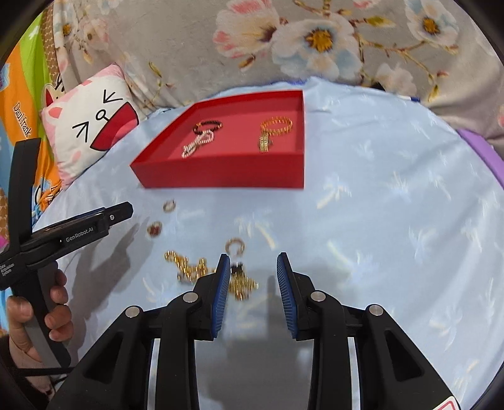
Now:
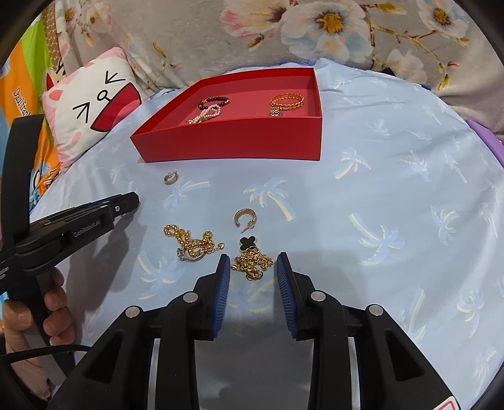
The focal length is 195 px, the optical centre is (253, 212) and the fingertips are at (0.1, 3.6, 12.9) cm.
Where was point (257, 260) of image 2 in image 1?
[245, 284]
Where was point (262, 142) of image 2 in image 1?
[250, 175]
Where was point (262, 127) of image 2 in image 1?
[250, 162]
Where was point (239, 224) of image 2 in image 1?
[229, 252]
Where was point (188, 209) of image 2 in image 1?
[186, 237]
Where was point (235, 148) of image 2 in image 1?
[227, 179]
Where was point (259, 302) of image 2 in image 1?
[247, 319]
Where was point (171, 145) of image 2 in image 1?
[168, 175]
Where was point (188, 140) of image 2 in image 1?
[184, 171]
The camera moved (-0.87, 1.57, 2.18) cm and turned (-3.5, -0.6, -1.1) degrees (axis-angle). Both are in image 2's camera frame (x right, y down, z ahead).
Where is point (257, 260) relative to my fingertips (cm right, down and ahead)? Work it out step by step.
Match in image 1: (245, 284)
Lens distortion: too large to triangulate
Depth by eye ≈ 13.0 cm
Right of the camera = (x − centre x) × depth / focal length = (257 − 253) × 13.0 / 195 = 0.3 cm
Down from the camera = (y − centre y) × depth / focal length = (260 − 212) × 13.0 / 195 = 3.2 cm
Offset = (right, down, depth) − fingertips = (0.3, 3.2, 13.0) − (0.1, 3.6, 12.9) = (0.2, -0.4, 0.1) cm
Between the fingers? yes
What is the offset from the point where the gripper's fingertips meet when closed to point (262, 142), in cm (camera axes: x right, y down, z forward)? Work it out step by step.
Match in image 1: (250, 175)
Lens distortion: too large to triangulate
Depth by eye ≈ 18.6 cm
Right of the camera ≈ 0.9 cm
Down from the camera ≈ -6.9 cm
Offset = (right, down, depth) − fingertips = (0.9, -6.9, 18.6) − (0.1, 3.6, 12.9) = (0.8, -10.5, 5.7) cm
Between the fingers? no
